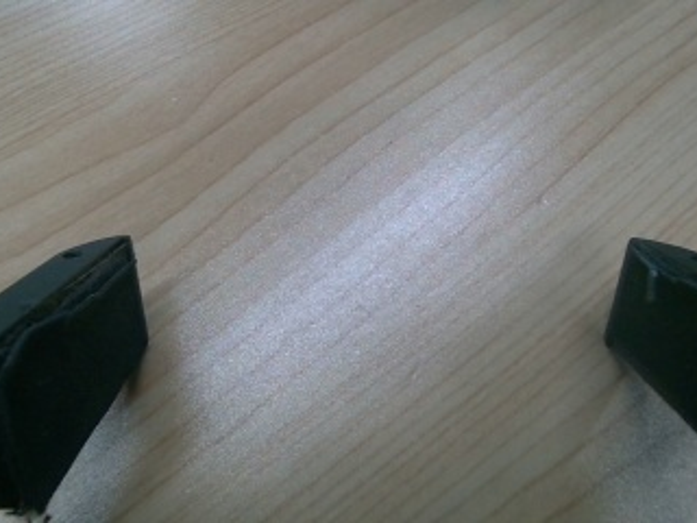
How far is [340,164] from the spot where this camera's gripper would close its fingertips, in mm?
28

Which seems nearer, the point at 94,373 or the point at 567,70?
the point at 94,373

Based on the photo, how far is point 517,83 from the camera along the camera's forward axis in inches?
4.82

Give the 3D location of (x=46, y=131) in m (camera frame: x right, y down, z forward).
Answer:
(-0.074, -0.032, 0.115)

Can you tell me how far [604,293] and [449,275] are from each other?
34 mm

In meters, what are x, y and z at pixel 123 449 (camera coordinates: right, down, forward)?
(-0.042, 0.035, 0.088)

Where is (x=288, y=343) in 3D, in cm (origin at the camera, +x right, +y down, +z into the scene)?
(-1.2, 1.7, 9.7)

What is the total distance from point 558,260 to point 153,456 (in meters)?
0.092

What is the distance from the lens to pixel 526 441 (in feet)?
0.297

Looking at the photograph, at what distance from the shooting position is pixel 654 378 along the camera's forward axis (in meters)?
0.077

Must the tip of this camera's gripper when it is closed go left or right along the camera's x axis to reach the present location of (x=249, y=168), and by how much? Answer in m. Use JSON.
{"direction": "left", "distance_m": 0.033}

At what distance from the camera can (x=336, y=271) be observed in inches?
4.07

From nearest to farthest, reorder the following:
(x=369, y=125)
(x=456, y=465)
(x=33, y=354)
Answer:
1. (x=33, y=354)
2. (x=456, y=465)
3. (x=369, y=125)

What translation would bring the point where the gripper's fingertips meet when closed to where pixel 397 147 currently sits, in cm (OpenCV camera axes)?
(0.3, -3.0, 0.4)

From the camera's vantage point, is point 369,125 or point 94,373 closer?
point 94,373

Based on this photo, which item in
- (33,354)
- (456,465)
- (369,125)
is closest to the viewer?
(33,354)

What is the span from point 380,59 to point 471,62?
0.080ft

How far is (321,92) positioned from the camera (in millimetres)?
121

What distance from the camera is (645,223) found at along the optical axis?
0.355ft

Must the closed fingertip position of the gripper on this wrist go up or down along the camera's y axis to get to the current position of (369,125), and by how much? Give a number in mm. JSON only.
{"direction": "up", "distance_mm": 36}

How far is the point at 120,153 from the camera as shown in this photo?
0.371ft

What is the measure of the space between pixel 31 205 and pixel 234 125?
0.050 metres

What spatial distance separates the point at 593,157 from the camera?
0.114 metres

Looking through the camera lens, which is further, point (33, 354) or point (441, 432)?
point (441, 432)

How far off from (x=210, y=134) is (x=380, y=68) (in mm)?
47

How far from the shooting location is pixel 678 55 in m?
0.127
